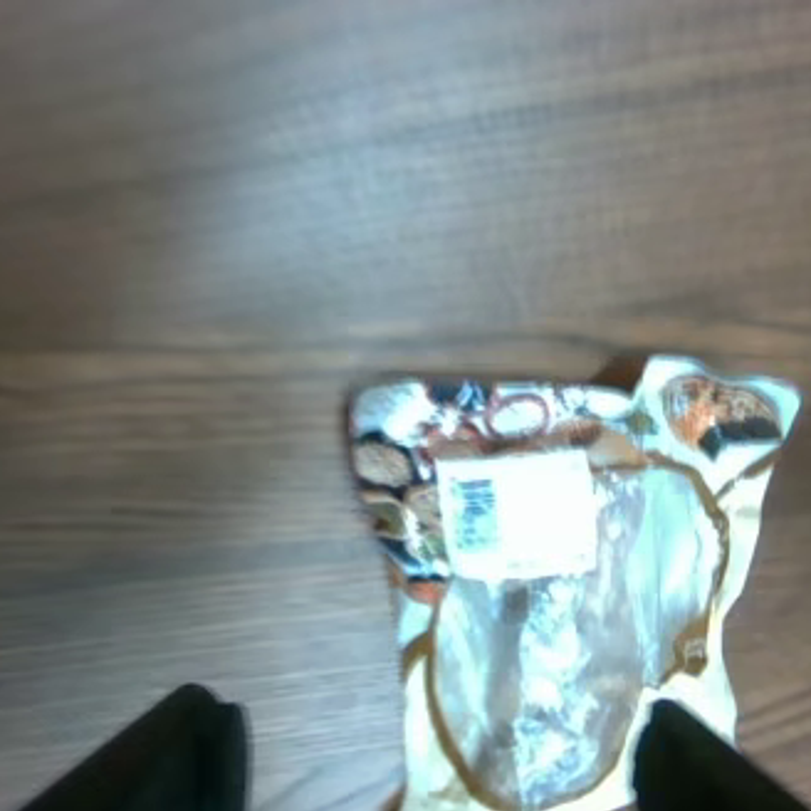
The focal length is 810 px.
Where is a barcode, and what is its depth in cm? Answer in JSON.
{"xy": [473, 490], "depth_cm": 25.4}
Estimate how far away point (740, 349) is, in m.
0.297
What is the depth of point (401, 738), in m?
0.307
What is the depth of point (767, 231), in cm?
28.7
